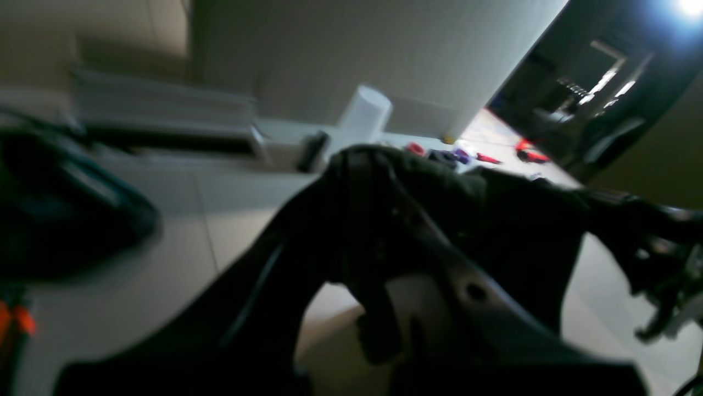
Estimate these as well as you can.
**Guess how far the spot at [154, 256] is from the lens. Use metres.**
0.304 m.

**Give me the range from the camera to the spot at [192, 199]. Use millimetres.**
371 mm.

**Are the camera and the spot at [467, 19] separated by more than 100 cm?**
Nope.

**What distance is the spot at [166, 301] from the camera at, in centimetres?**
27.9 cm.

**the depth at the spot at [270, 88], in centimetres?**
50.2 cm.

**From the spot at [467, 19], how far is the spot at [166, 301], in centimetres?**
69.5 cm.

